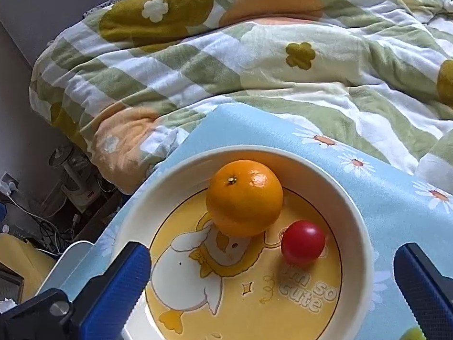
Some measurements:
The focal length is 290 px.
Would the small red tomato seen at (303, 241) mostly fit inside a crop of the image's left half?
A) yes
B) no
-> B
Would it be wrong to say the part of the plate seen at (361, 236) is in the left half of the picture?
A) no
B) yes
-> B
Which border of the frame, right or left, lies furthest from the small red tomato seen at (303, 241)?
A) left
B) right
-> A
